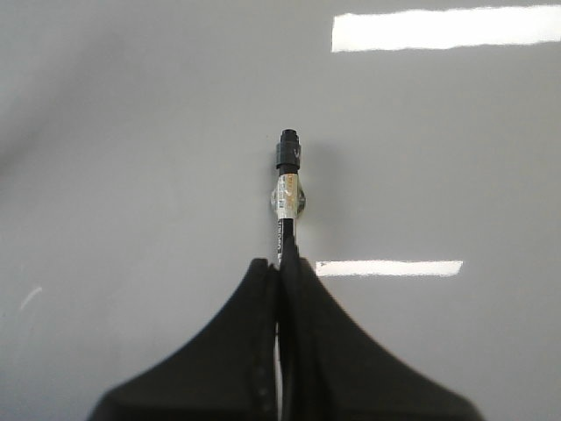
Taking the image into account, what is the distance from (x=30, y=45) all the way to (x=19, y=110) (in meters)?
0.068

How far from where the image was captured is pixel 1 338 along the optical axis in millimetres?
353

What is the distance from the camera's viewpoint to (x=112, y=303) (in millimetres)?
359

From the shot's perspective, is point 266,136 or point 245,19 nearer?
point 266,136

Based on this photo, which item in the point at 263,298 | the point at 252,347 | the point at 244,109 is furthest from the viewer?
the point at 244,109

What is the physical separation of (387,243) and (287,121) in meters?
0.140

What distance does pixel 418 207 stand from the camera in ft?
1.226

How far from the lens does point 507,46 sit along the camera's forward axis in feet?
1.335

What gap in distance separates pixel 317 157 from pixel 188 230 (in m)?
0.131

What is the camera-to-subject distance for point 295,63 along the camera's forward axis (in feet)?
1.339

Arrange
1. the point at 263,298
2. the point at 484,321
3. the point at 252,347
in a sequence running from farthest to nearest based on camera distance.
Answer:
the point at 484,321, the point at 263,298, the point at 252,347

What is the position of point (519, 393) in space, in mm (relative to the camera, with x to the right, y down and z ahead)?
(186, 158, 338)

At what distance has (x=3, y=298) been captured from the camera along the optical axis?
1.184 ft

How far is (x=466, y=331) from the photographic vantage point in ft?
1.147

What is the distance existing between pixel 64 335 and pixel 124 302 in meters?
0.053

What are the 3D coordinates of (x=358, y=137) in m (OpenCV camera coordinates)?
(0.070, -0.049, 0.390)

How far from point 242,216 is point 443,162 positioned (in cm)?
18.4

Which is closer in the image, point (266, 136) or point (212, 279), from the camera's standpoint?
point (212, 279)

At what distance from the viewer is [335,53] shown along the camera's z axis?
0.410 m

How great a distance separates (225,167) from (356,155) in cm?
11.8

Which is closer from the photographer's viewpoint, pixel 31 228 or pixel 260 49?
pixel 31 228

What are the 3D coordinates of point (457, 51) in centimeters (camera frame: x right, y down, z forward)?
(16.5, -13.1, 40.7)

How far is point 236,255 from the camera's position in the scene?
367 mm
